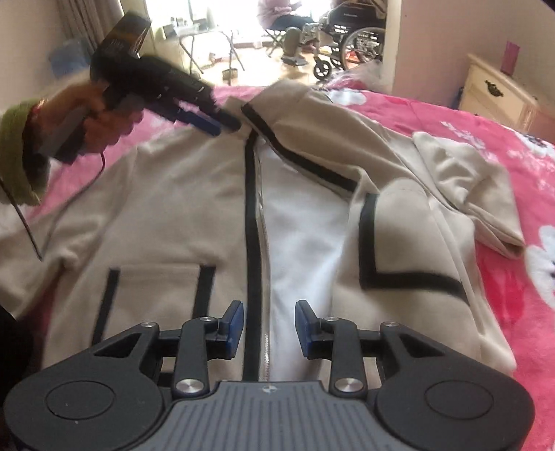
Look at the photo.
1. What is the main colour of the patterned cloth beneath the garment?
The patterned cloth is mainly pink.
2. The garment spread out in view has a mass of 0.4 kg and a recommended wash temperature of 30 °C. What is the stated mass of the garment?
0.4 kg
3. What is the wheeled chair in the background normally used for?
It is normally used to help a person with limited mobility move around.
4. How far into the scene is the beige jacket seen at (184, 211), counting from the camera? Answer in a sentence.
The camera is 307 millimetres from the beige jacket seen at (184, 211).
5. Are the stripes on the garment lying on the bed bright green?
No, the stripes are black.
